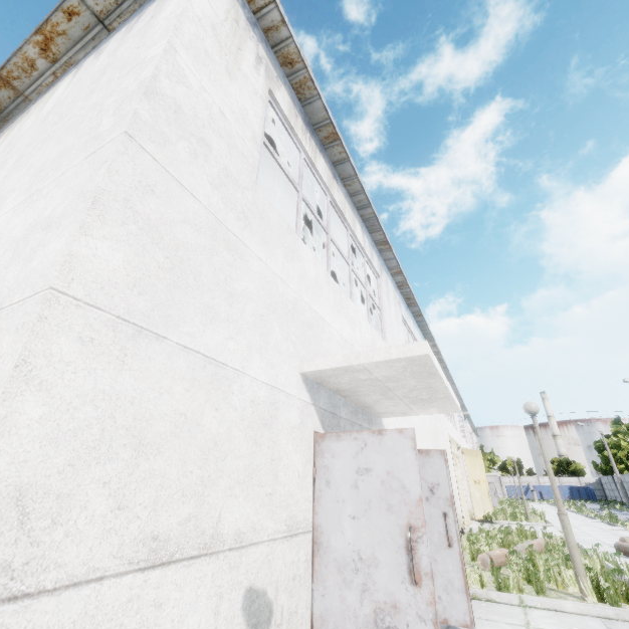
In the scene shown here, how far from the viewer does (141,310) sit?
2.13 m

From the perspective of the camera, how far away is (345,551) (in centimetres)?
321

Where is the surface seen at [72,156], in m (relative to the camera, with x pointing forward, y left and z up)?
(2.72, 2.06, 1.35)

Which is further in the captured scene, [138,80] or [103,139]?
[138,80]

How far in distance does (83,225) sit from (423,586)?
3.83 meters

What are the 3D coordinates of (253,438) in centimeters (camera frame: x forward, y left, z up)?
(288, 54, -111)

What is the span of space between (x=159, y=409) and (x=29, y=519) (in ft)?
2.55

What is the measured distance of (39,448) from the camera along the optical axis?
150cm

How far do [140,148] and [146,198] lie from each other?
40 centimetres

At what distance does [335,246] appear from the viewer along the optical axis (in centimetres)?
639

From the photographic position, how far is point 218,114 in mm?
3443

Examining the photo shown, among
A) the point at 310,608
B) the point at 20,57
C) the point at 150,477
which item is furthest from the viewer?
the point at 20,57

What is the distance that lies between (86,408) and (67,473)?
0.31 meters

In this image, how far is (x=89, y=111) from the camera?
10.6 ft

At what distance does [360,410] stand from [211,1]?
595 centimetres

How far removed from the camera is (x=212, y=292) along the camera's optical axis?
2783 millimetres

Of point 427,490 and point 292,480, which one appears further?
point 427,490

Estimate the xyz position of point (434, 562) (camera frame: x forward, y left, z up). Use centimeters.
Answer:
(467, -174, -358)

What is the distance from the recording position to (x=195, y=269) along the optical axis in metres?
2.66

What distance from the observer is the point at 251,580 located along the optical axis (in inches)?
98.9

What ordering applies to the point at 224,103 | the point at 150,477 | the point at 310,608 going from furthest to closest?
1. the point at 224,103
2. the point at 310,608
3. the point at 150,477

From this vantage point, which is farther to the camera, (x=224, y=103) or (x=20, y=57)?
(x=20, y=57)

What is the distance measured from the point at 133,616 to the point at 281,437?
172cm
